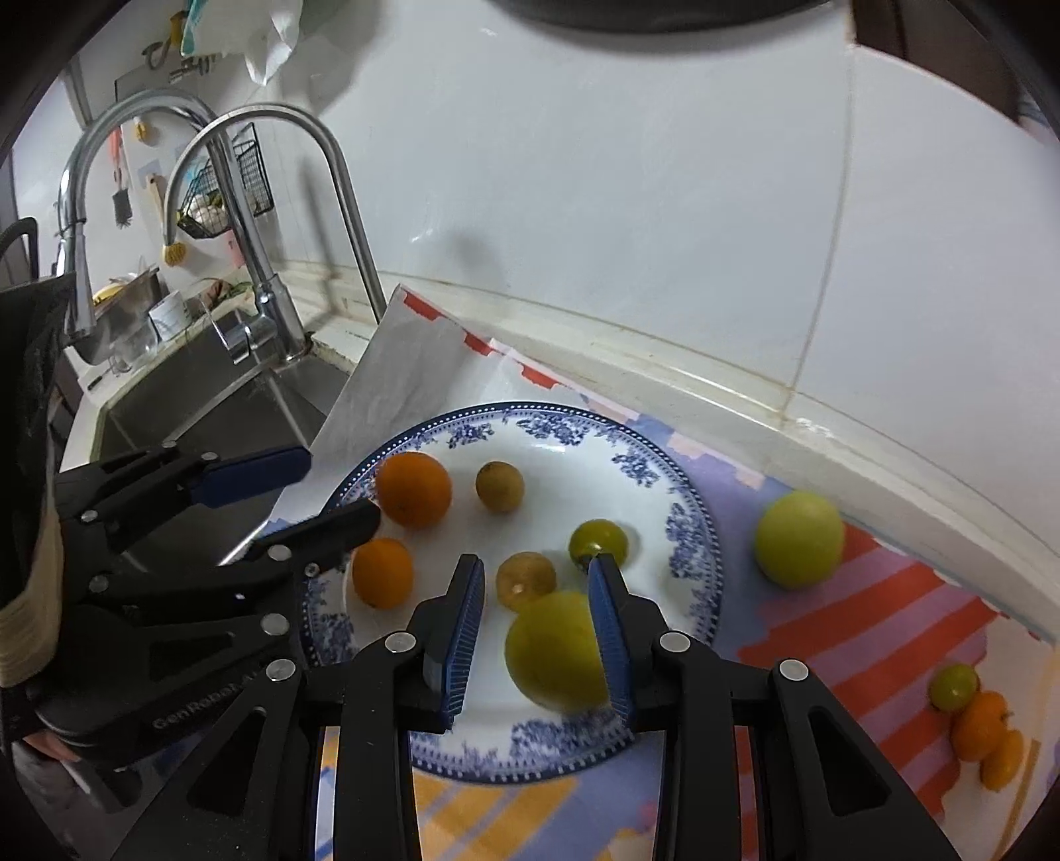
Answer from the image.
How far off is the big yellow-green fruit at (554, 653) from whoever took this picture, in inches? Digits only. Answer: 5.0
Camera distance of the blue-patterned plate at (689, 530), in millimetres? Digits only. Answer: 192
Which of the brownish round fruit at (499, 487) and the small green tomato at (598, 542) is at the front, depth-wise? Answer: small green tomato
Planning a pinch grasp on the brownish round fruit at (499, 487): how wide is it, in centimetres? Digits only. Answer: 2.6
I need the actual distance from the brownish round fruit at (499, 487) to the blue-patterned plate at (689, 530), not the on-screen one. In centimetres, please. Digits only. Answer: 10.0
